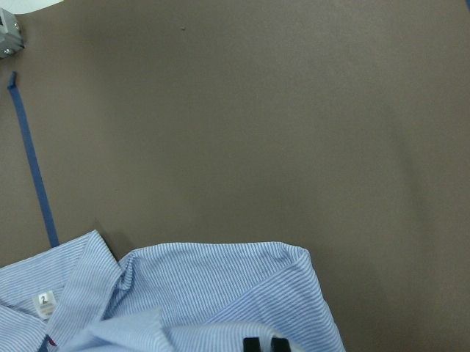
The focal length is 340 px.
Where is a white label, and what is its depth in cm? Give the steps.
Pixel: (45, 302)
Edge pixels: (41, 293), (49, 316)
Span in the image = √((49 - 41)² + (316 - 293)²) = 24 px
Physical span ≈ 2.4 cm
Depth = focal length × physical span / span in the image = 340 × 2.4 / 24 = 34.0 cm
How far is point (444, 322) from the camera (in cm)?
24.5
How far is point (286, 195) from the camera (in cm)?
27.4
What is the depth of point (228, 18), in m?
0.290
